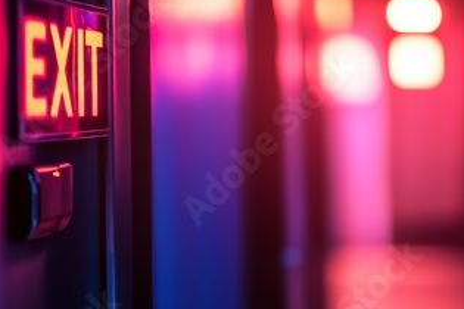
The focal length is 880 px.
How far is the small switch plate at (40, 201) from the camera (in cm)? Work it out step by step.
Opposite edges: (40, 165), (40, 238)
Physical span ≈ 12.8 cm
Apparent span = 238 - 165 = 73 px
Depth = focal length · physical span / apparent span = 880 · 12.8 / 73 = 154.3 cm
